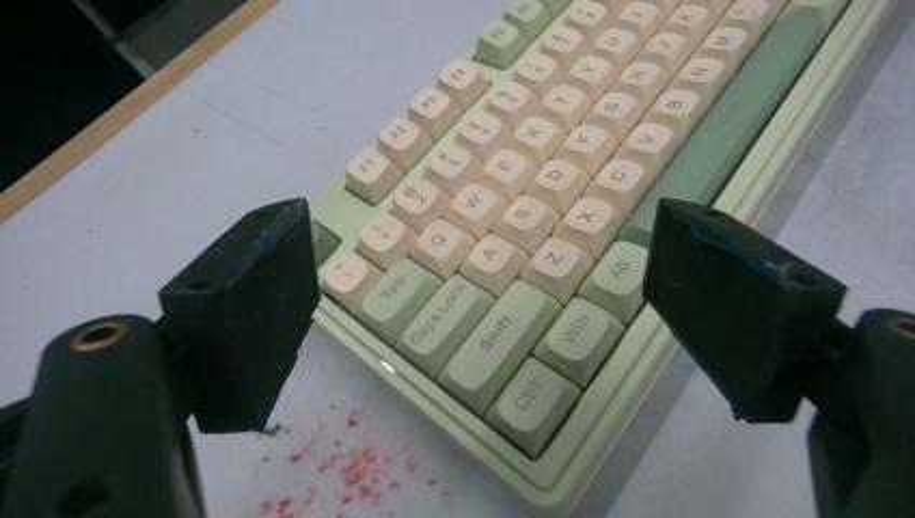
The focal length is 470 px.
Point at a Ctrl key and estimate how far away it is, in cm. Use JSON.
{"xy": [534, 402], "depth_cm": 12.6}
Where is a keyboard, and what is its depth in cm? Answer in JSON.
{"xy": [562, 467], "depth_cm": 12.3}
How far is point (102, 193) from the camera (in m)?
0.302
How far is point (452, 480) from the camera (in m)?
0.149
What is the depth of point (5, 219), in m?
0.337
